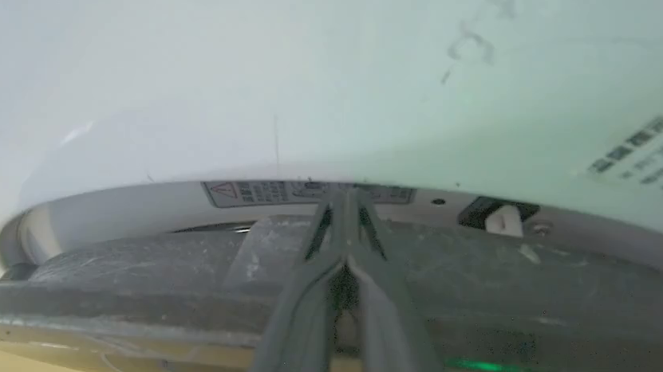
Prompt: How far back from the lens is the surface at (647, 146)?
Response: The camera is 8.3 cm from the surface at (647, 146).

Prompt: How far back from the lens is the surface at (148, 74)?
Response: The camera is 8.5 cm from the surface at (148, 74).

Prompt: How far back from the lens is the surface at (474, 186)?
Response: The camera is 10.3 cm from the surface at (474, 186).

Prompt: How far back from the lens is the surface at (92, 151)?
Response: The camera is 10.9 cm from the surface at (92, 151).

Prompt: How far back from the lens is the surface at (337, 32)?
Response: The camera is 7.2 cm from the surface at (337, 32).

